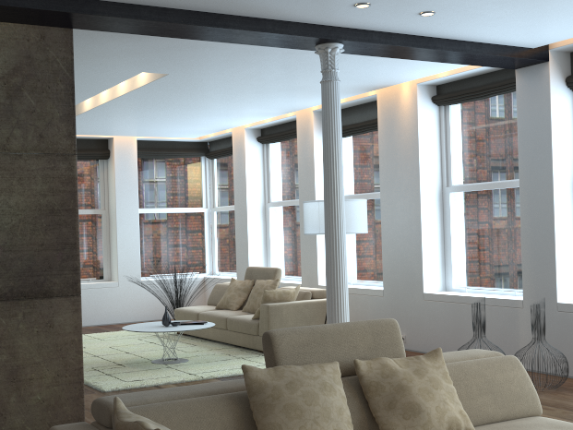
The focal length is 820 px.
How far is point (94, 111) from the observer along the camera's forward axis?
401 inches

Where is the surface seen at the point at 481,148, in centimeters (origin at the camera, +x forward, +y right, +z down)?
(898, 208, -72)

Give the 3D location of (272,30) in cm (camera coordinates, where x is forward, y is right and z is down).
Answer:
(615, -11, -138)

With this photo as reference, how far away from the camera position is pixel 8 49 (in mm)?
5508

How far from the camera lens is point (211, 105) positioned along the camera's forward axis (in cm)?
1016

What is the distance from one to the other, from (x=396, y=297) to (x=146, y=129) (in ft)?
15.8

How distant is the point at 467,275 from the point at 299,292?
1.97 meters

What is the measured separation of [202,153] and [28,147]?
854cm

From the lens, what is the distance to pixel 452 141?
933 centimetres

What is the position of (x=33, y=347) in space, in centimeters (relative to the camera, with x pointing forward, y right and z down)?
(553, -174, 91)

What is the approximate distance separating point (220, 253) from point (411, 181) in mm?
5392

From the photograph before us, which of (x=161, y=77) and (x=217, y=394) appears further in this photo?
(x=161, y=77)

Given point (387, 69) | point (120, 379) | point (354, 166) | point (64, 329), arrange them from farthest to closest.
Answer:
1. point (354, 166)
2. point (387, 69)
3. point (120, 379)
4. point (64, 329)

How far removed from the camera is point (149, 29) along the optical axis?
230 inches

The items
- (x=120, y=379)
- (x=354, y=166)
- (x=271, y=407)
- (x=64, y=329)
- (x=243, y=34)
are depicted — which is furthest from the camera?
(x=354, y=166)

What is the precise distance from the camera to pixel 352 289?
10300mm

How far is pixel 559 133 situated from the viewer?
7.80 meters

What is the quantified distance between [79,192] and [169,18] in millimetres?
7830

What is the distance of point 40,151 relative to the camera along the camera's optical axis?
5602 millimetres

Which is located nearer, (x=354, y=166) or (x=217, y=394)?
(x=217, y=394)

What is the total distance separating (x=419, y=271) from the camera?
927cm

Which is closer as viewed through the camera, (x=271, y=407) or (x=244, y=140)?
(x=271, y=407)

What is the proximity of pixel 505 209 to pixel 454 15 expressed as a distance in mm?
2933
